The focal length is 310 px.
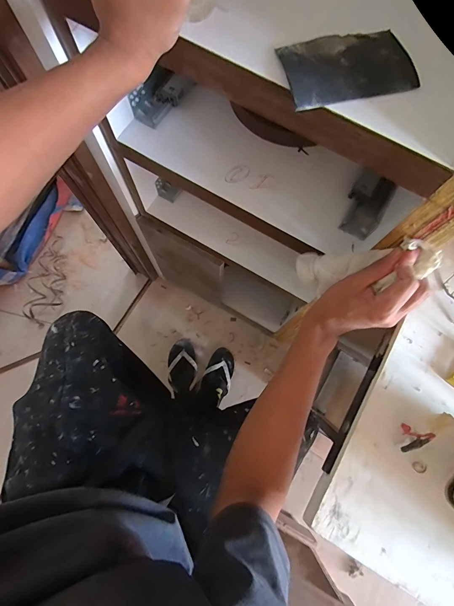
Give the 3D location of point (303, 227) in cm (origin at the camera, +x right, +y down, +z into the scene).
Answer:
(11.8, -11.6, 47.8)

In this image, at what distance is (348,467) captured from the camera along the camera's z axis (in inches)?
13.36

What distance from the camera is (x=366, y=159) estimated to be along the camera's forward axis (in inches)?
11.39

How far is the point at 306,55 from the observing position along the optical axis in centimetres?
27.5

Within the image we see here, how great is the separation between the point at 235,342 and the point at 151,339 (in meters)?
0.304

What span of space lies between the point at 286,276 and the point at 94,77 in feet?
1.674

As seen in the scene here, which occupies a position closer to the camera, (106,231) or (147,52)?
(147,52)

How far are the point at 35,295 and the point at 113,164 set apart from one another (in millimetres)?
788

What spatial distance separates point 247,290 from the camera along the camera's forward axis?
3.530 ft

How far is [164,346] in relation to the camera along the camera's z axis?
112.1cm

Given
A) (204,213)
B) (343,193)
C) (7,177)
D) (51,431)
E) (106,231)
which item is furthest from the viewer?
(106,231)

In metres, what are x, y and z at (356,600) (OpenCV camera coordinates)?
(0.397, 0.909, 0.946)

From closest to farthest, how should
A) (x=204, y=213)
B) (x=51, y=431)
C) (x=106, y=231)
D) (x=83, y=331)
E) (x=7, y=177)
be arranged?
1. (x=7, y=177)
2. (x=51, y=431)
3. (x=83, y=331)
4. (x=204, y=213)
5. (x=106, y=231)

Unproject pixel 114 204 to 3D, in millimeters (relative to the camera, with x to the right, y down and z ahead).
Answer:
(-254, -223, 701)

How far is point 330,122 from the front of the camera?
274 millimetres

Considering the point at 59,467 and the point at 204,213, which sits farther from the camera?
the point at 204,213

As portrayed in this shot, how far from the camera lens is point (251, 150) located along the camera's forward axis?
0.497 metres

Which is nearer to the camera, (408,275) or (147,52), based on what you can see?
(147,52)

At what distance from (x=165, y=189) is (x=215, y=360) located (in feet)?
1.972

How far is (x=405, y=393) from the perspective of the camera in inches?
14.26

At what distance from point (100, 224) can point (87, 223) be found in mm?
480

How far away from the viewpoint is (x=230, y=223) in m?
0.694

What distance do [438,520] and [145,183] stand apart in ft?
2.344
